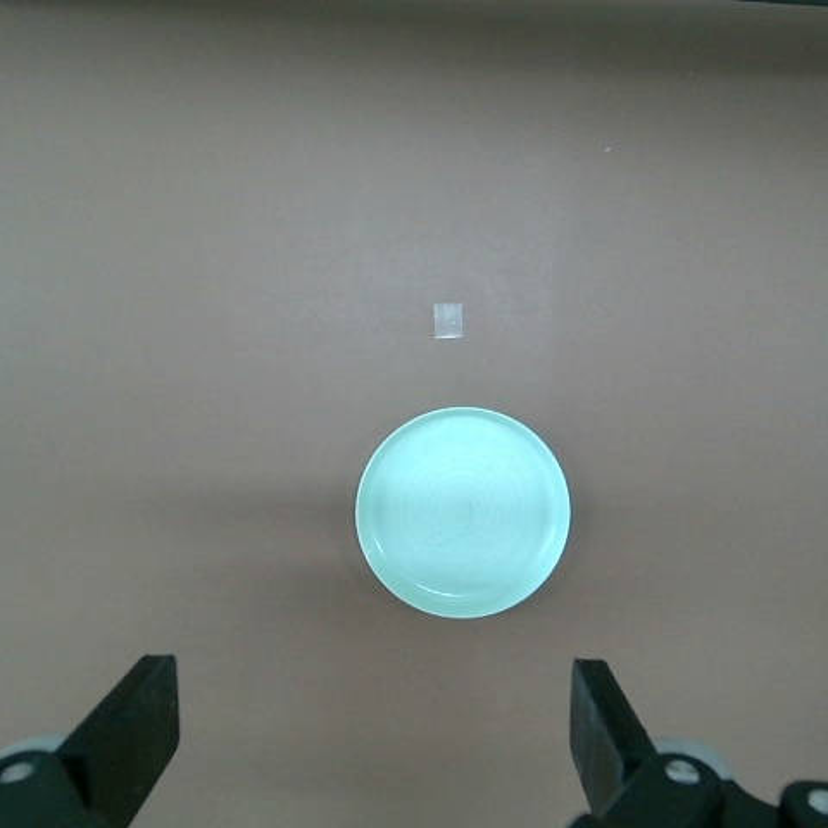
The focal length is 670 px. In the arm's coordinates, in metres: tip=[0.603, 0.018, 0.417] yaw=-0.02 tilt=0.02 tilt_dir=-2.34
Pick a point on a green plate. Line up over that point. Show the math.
Green plate: at (461, 499)
Where the gripper would land: (413, 444)
Offset right in the picture ~ 0.041 m
Offset up in the picture ~ -0.048 m
Picture right, in the arm's axes = (cos(yaw), sin(yaw)) = (cos(-0.02), sin(-0.02)) = (1.000, -0.020)
Picture up, in the arm's axes = (-sin(yaw), cos(yaw)) = (0.020, 1.000)
Move = offset right * picture right + offset up * picture up = 0.041 * (1.000, -0.020) + (-0.048) * (0.020, 1.000) = (0.040, -0.049) m
Goal = tip + move = (0.603, 0.018) + (0.040, -0.049) = (0.643, -0.031) m
Length of the move = sqrt(0.040**2 + (-0.049)**2) = 0.063 m
Already lined up (within 0.02 m)? 0.063 >= 0.02, so no
